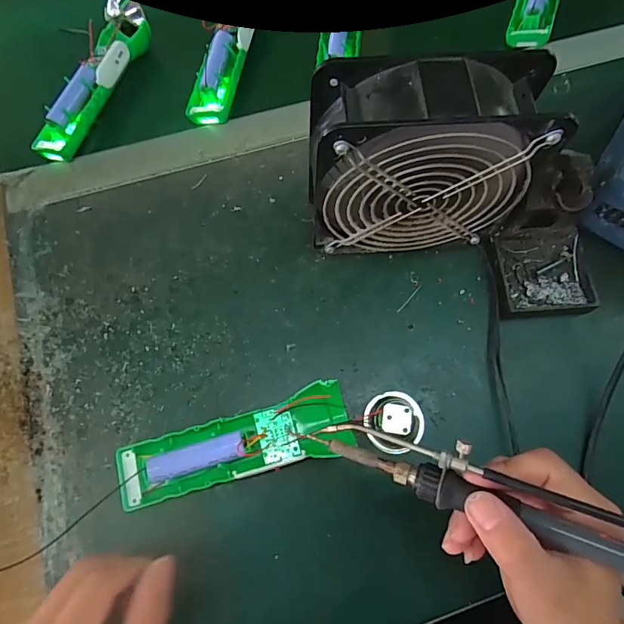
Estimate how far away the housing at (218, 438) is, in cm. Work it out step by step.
Edges: (117, 476), (347, 414)
True size ≈ 16.6 cm
Apparent size = √((347 − 117)² + (476 − 414)²) = 238 px
Focal length ≈ 440 px
Depth = focal length × true size ÷ apparent size = 440 × 16.6 ÷ 238 = 30.7 cm
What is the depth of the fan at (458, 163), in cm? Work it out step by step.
Edges: (309, 130), (577, 130)
True size ≈ 18.6 cm
Apparent size = 577 − 309 = 268 px
Depth = focal length × true size ÷ apparent size = 440 × 18.6 ÷ 268 = 30.5 cm
